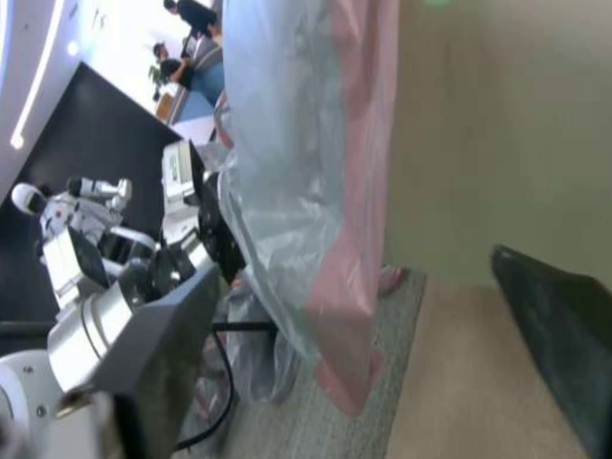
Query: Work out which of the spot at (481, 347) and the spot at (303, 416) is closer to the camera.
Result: The spot at (481, 347) is in front.
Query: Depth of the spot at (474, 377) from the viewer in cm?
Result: The camera is 50.0 cm from the spot at (474, 377).
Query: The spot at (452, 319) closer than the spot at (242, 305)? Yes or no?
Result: yes
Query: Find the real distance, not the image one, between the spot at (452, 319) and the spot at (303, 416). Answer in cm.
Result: Approximately 41.4 cm.
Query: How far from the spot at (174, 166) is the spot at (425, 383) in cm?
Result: Somewhere around 43.5 cm.
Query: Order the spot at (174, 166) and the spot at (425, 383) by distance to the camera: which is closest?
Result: Looks like the spot at (174, 166).
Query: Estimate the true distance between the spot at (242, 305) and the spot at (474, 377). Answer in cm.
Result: I get 61.6 cm.
